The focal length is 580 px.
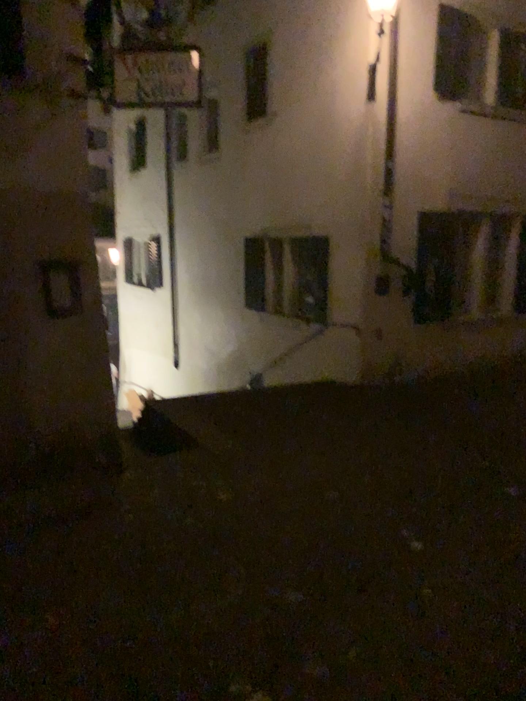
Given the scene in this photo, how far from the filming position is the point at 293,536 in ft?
12.9

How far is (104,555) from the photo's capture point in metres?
3.44

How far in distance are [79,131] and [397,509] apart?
12.6 feet

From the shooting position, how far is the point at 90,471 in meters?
4.94

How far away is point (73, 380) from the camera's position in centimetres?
462

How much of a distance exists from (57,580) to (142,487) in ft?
5.24

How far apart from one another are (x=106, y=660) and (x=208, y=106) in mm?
3895

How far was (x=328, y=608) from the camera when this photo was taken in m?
3.10

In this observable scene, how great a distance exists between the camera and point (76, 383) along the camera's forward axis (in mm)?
4648

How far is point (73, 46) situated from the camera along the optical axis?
438 centimetres

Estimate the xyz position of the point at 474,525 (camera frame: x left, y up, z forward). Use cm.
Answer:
(-156, -135, 428)

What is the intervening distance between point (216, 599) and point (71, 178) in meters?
3.25

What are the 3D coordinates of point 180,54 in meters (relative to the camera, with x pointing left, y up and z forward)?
(0.62, 2.21, 4.45)

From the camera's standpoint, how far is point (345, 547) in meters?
3.83

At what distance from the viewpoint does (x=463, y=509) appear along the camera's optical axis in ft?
15.0

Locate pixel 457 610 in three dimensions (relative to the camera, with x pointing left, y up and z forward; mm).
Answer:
(-1048, -1435, 3113)

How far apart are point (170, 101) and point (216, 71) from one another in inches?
18.4

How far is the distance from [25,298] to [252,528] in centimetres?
232
